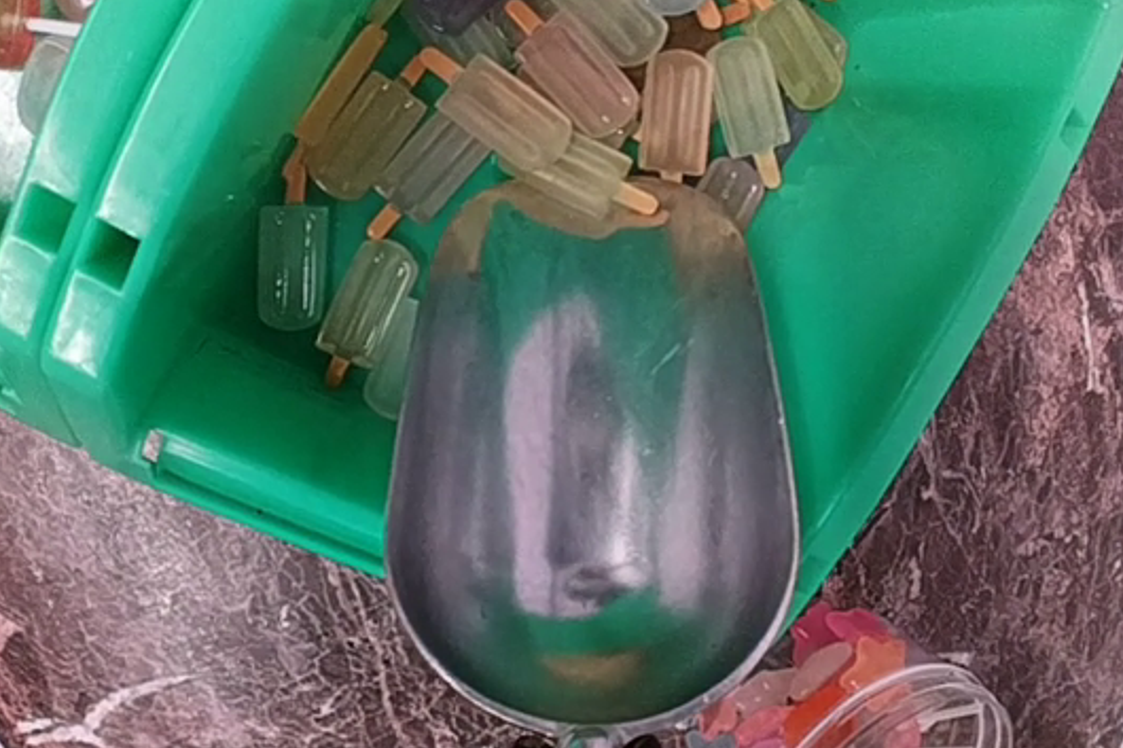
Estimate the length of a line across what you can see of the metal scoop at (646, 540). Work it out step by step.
True span ~ 5.8 cm
Edges: (388, 544), (797, 538)
Span in the image = sqrt((797 - 388)**2 + (544 - 538)**2) = 409 px
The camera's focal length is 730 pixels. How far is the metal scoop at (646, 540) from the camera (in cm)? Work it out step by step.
Distance from the camera = focal length * true span / span in the image = 730 * 5.8 / 409 = 10.4 cm
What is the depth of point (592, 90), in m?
0.144
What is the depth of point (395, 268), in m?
0.151
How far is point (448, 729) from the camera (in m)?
0.194
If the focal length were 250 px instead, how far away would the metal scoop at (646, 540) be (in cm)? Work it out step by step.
Distance from the camera = focal length * true span / span in the image = 250 * 5.8 / 409 = 3.5 cm
